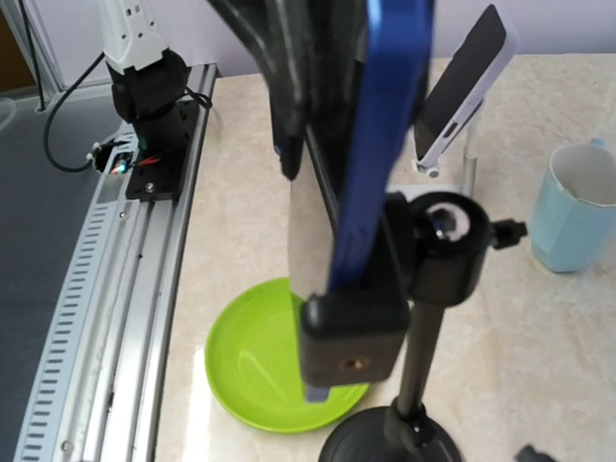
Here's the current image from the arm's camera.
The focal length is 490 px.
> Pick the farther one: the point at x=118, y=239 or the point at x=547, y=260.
The point at x=118, y=239.
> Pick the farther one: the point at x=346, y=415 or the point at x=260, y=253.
The point at x=260, y=253.
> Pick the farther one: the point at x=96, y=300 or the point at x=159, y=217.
The point at x=159, y=217.
